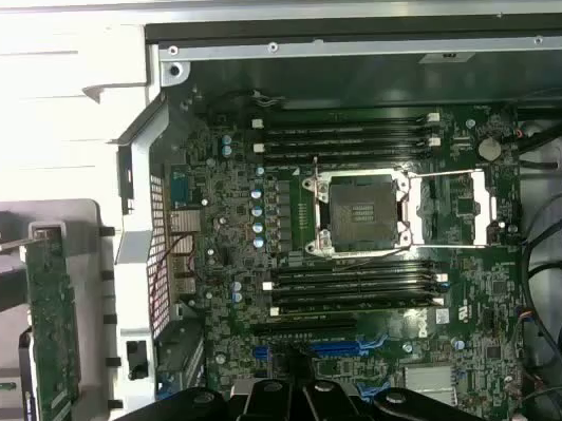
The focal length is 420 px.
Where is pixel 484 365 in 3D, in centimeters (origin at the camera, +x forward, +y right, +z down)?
(36.9, 18.2, 13.9)

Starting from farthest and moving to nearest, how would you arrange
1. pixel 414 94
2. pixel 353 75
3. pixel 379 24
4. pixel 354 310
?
pixel 354 310 > pixel 414 94 > pixel 353 75 > pixel 379 24

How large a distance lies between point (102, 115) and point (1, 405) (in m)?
0.311

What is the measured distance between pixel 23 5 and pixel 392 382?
18.42 inches

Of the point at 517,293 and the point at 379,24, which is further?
the point at 517,293

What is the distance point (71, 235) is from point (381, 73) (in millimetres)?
266

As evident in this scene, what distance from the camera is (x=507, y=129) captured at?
1.218 ft

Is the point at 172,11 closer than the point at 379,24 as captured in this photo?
No

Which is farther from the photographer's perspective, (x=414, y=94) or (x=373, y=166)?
(x=373, y=166)

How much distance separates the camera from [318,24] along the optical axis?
8.37 inches

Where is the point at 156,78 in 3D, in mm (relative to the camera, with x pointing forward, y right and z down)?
(209, -62, -66)

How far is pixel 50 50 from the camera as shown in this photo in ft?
1.209

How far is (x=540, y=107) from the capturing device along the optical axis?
1.248 ft

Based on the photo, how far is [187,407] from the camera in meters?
0.092

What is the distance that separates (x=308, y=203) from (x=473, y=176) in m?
0.131

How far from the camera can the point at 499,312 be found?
0.370 m

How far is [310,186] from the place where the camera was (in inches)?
14.16

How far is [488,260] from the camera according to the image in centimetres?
37.0

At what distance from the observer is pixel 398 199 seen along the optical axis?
1.192 ft

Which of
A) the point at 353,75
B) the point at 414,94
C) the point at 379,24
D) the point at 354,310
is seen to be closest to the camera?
the point at 379,24

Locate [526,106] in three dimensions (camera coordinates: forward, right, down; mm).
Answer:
(375, 218, -93)

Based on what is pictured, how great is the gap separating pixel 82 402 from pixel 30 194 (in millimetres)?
189

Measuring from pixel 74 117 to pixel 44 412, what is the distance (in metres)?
0.244
